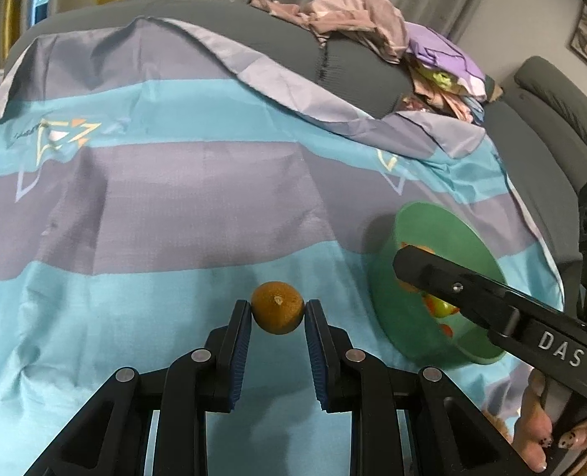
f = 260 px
Find a small brownish-orange fruit. Give the pixel, then the depth in cm.
(277, 308), 11.5 centimetres
closer one? the spot at pixel (458, 149) / the bowl
the bowl
